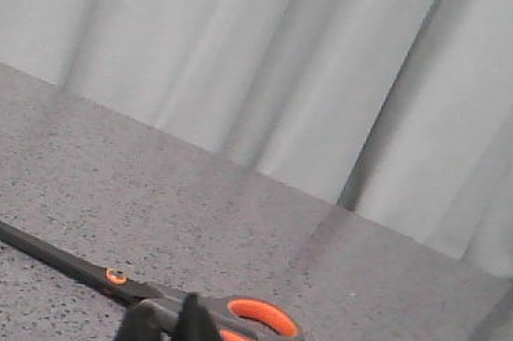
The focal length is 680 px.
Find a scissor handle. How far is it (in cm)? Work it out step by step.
Location: (248, 316)
Edges: (203, 296), (303, 340)
Span in pixels = sqrt((303 - 203)**2 + (340 - 296)**2) = 109 px
Physical span ~ 5.8 cm
Distance from the camera = focal length * physical span / span in pixels = 680 * 5.8 / 109 = 36.2 cm
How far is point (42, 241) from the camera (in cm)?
33.6
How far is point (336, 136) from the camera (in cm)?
65.1
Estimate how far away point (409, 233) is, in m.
0.693
